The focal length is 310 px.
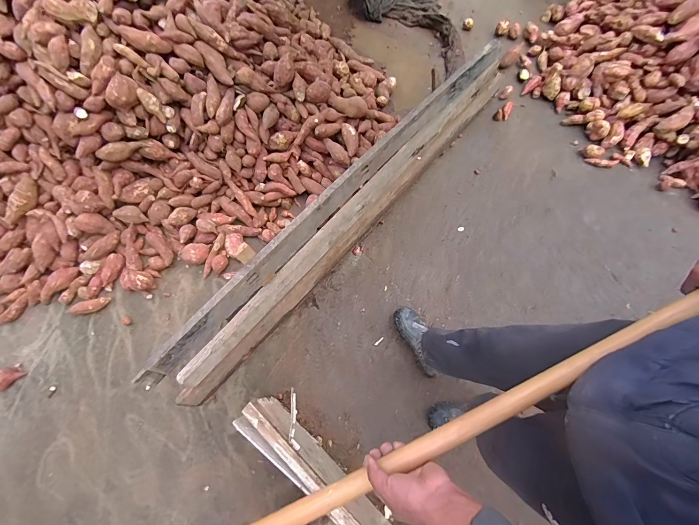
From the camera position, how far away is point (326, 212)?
1.14 metres

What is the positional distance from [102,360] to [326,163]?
4.413 ft

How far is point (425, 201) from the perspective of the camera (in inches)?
58.93

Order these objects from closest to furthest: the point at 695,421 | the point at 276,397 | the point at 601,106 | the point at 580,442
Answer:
1. the point at 695,421
2. the point at 580,442
3. the point at 276,397
4. the point at 601,106

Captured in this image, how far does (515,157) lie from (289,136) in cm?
118.6

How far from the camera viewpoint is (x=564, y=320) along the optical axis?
1.29m

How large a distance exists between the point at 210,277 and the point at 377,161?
0.90 meters

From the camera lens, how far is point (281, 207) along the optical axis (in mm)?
1494

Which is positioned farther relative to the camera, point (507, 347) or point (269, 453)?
point (269, 453)

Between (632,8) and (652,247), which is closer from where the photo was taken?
(652,247)

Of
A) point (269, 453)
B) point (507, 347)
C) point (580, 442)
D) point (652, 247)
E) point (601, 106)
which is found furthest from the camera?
point (601, 106)

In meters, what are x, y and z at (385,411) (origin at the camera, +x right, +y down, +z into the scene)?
(0.143, 0.591, 1.220)

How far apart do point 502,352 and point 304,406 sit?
80.5cm

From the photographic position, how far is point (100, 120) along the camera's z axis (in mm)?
1278

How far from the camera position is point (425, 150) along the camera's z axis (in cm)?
144.2

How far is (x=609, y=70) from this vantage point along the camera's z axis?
1633mm

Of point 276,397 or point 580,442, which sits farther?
point 276,397

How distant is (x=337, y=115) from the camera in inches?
59.60

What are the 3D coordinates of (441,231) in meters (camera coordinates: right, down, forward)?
(0.433, -0.145, 1.452)

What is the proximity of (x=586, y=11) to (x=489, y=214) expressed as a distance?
5.036ft

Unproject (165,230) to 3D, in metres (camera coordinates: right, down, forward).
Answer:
(-0.886, -0.155, 1.482)

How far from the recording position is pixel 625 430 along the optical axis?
0.34 metres

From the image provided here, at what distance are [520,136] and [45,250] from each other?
2.39 meters
